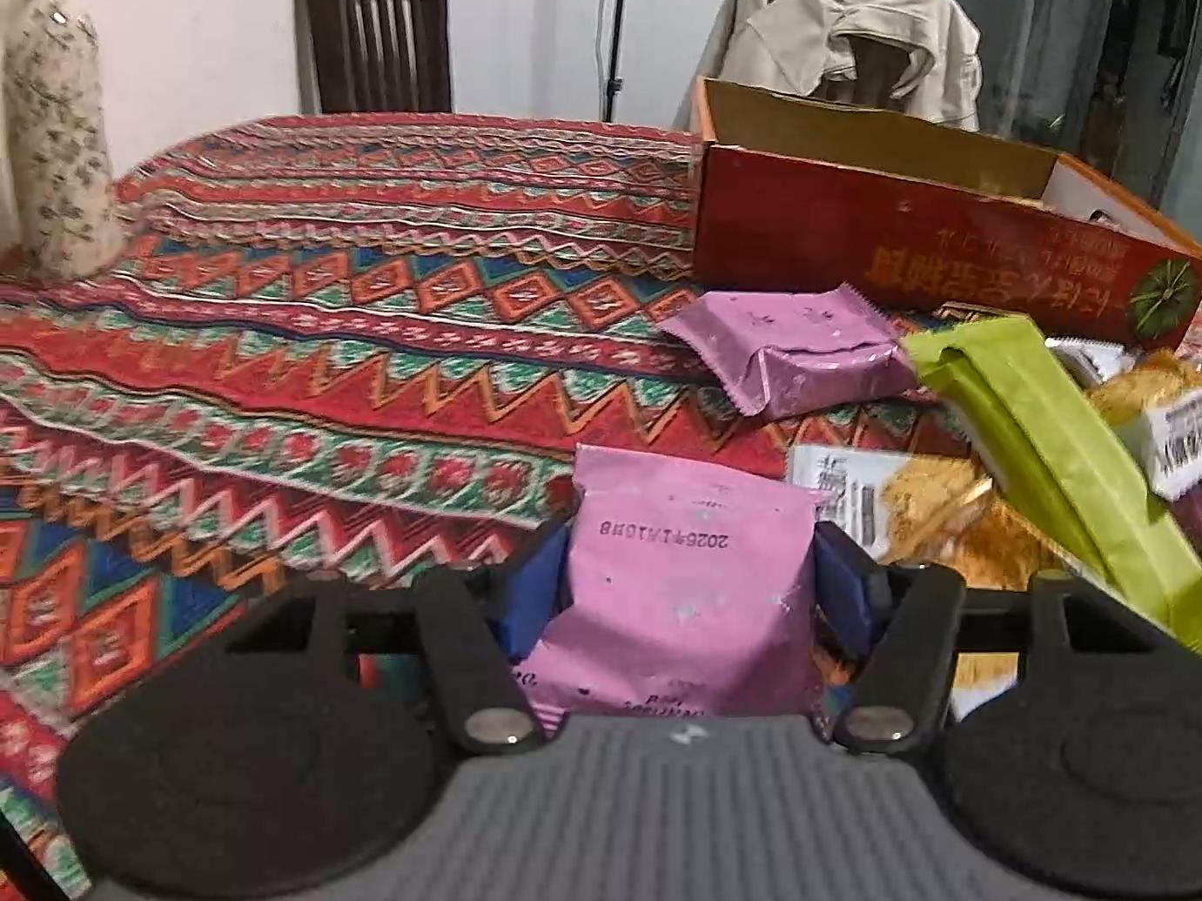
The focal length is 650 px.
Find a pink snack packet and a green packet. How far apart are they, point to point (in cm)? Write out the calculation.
Pink snack packet: pixel (688, 607), depth ≈ 12.7 cm
Green packet: pixel (1063, 467), depth ≈ 17.2 cm
Offset across the image ≈ 11.4 cm
Depth offset = 17.2 − 12.7 = 4.5 cm
Distance = √(offset across the image² + depth offset²) = √(11.4² + 4.5²) = 12.3 cm
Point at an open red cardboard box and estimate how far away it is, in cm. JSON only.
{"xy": [871, 241], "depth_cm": 30.6}
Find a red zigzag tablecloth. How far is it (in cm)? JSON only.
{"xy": [305, 337], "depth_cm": 23.8}
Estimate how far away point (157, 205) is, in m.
0.334
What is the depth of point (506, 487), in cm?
18.9
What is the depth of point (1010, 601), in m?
0.089
